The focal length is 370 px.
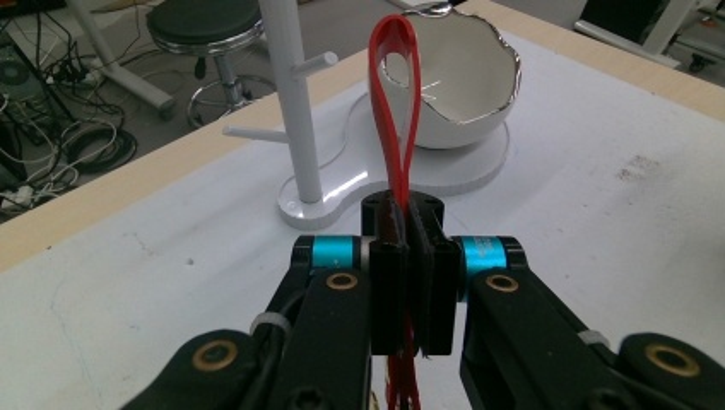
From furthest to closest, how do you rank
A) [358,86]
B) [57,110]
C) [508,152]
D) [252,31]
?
[57,110]
[252,31]
[358,86]
[508,152]

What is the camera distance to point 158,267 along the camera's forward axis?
294mm

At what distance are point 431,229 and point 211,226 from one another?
27.4 cm

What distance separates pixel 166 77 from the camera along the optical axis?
159.8 centimetres

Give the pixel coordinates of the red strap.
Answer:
[394, 103]

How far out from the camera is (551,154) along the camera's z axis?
0.375 m

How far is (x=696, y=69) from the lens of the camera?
1.577 m

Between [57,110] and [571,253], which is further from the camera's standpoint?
[57,110]

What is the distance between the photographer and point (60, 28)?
5.112 feet

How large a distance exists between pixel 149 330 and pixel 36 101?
148.5 centimetres

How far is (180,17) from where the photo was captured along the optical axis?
0.983 metres

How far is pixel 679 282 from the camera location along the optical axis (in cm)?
28.5

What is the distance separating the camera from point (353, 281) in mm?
73

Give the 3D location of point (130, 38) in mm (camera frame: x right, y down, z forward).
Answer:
(-1123, -808, 1780)

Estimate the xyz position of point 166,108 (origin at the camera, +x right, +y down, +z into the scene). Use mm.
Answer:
(-767, -378, 1442)

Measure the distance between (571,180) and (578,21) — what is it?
195.6 cm

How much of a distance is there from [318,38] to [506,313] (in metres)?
1.935

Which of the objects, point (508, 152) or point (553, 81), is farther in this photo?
point (553, 81)
